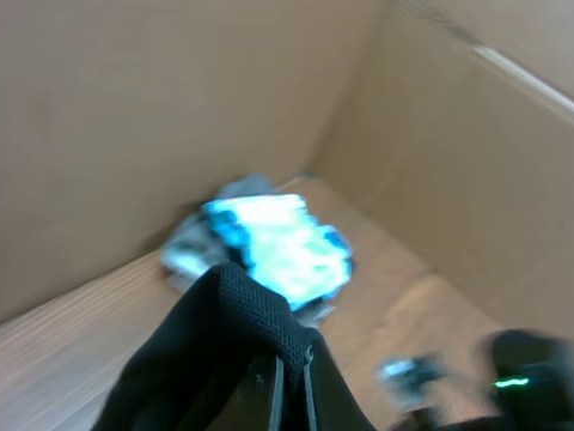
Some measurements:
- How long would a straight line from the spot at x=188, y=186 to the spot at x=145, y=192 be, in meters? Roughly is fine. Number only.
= 0.09
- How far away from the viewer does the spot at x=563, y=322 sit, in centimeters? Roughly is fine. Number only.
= 78
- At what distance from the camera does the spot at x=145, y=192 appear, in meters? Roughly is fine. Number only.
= 0.58
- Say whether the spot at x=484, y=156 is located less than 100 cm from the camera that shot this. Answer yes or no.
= yes
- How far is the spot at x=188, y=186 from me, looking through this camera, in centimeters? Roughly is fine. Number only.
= 66
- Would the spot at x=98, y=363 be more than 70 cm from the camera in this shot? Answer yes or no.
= no
